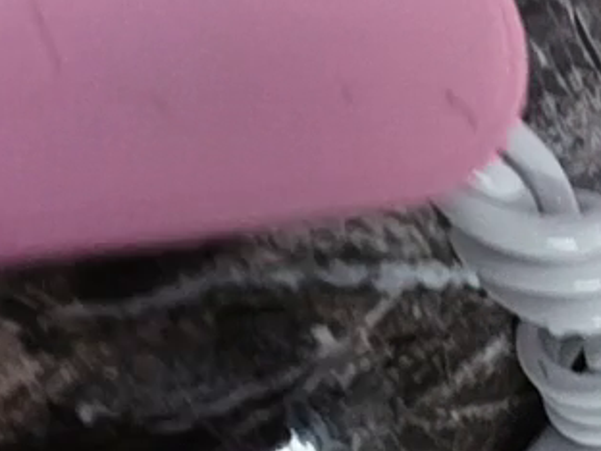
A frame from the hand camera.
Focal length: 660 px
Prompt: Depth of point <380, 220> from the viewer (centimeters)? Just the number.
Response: 11.5

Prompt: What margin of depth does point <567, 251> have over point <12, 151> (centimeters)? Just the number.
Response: 5.2

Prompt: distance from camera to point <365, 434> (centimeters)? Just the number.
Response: 12.0

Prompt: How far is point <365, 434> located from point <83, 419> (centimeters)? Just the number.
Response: 5.3

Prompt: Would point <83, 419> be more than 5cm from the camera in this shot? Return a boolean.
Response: True

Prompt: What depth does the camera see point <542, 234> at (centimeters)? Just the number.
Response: 9.7

